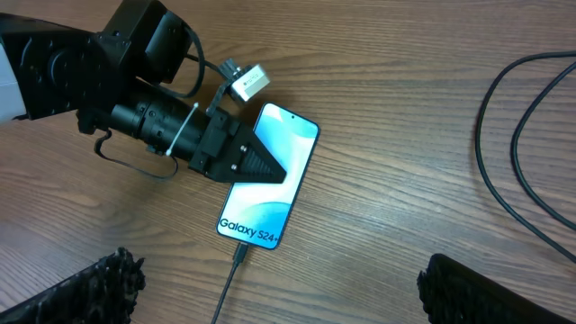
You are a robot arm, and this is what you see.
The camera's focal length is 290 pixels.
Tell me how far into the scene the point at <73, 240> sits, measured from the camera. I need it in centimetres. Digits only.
44.3
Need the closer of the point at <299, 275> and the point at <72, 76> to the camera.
point at <72, 76>
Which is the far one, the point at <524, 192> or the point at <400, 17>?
point at <400, 17>
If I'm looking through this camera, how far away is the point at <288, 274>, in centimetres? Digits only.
33.1
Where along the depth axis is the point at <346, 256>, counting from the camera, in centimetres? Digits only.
31.6
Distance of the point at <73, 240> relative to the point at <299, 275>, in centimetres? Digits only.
36.0
